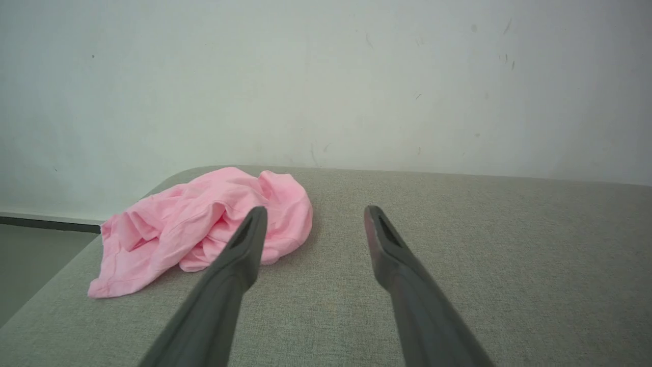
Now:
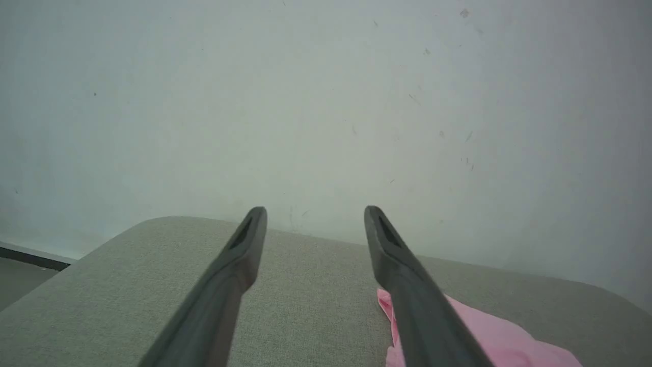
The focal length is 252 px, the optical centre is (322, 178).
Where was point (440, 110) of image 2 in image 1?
[468, 0]
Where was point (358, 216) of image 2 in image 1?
[382, 142]
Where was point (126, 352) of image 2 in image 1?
[167, 291]
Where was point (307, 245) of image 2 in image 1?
[331, 177]
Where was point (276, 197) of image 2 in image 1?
[294, 135]
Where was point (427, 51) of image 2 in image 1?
out of view
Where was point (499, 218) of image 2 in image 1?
[543, 123]
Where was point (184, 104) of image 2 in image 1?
[178, 49]
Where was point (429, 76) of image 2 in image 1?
out of view
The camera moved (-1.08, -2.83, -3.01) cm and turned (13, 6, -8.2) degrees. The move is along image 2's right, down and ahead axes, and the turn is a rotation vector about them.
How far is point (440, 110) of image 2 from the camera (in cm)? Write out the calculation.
Same point in image 1: (468, 0)
Lens distortion: too large to triangulate
Estimated depth ≈ 56.2 cm
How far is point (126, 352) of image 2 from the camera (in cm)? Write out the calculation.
Same point in image 1: (167, 291)
Lens distortion: too large to triangulate
Estimated depth ≈ 23.9 cm
